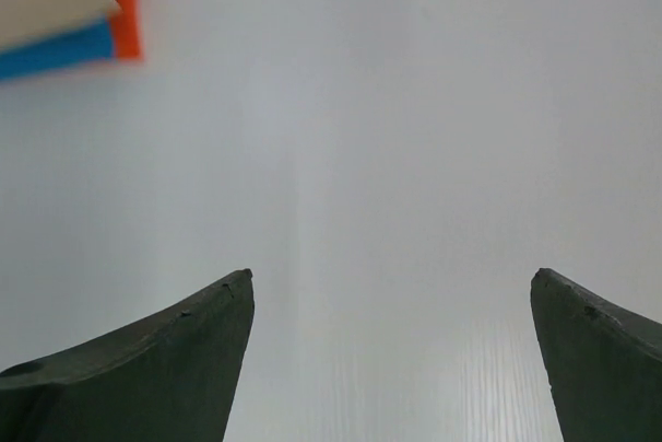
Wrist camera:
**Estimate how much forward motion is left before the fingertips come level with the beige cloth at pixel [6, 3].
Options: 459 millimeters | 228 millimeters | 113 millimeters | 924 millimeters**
228 millimeters

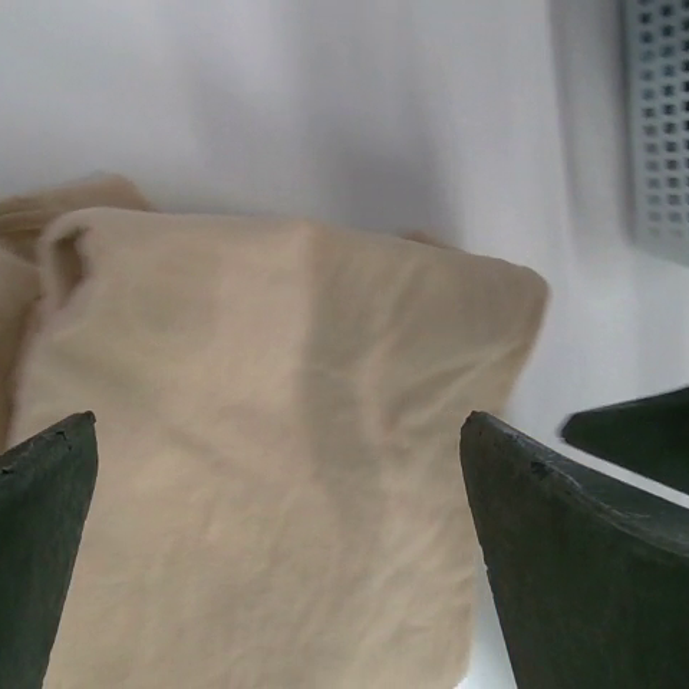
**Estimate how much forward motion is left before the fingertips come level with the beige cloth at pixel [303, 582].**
16 millimeters

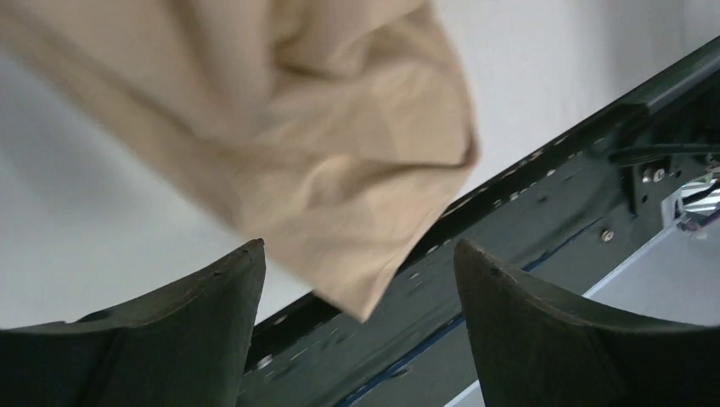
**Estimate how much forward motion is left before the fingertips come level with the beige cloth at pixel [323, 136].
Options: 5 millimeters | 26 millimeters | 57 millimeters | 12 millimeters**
57 millimeters

